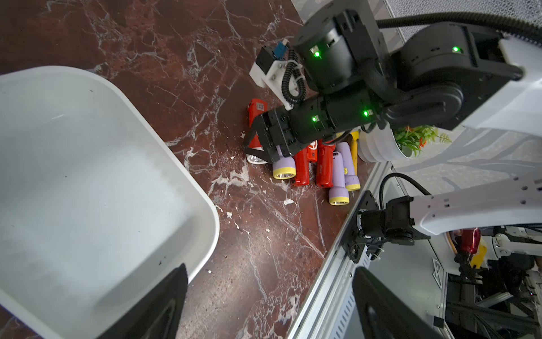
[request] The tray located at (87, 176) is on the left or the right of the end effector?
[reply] Hmm, left.
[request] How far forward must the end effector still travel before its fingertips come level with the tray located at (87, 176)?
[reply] Approx. 138 mm.
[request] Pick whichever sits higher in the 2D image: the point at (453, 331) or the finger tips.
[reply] The finger tips are higher in the 2D image.
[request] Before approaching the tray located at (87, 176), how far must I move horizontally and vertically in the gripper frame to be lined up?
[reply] It's 219 mm to the left and 24 mm down.
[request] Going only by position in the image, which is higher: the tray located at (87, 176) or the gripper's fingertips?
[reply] In the image, the tray located at (87, 176) appears higher than the gripper's fingertips.
